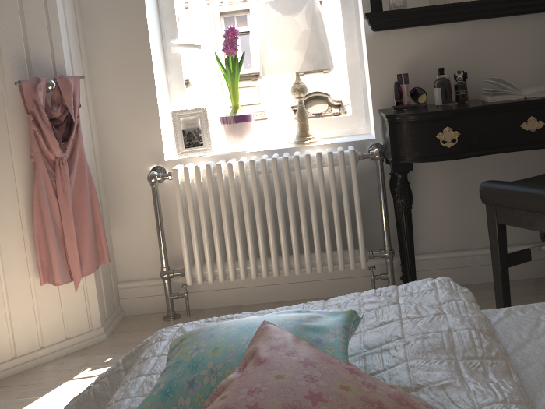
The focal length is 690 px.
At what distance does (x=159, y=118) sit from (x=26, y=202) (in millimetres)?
687

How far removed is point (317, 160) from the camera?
2898mm

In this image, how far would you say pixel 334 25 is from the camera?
3183 millimetres

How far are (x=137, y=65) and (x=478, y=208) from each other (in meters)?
1.65

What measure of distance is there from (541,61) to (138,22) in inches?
69.8

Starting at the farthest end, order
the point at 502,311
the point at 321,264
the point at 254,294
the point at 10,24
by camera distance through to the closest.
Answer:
the point at 254,294
the point at 321,264
the point at 10,24
the point at 502,311

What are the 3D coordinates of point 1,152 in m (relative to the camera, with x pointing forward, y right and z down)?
(2.63, -1.03, -0.20)

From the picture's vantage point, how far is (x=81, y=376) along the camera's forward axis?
2.63 m

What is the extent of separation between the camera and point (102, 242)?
9.56ft

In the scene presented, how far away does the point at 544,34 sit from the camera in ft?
9.48

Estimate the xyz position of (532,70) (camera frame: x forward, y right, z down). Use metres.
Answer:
(2.92, 1.13, -0.58)

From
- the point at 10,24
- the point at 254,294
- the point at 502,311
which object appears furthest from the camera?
the point at 254,294

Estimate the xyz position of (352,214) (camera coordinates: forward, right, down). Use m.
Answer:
(3.10, 0.36, 0.04)

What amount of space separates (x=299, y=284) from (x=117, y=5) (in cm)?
149

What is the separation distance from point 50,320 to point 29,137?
0.74 meters

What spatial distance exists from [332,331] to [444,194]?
81.4 inches

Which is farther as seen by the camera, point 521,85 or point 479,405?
point 521,85

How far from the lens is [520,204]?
2180 mm

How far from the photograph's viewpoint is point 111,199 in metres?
3.16

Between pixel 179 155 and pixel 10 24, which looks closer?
pixel 10 24

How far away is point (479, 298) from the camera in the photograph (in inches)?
115

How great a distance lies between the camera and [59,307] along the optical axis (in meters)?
2.84
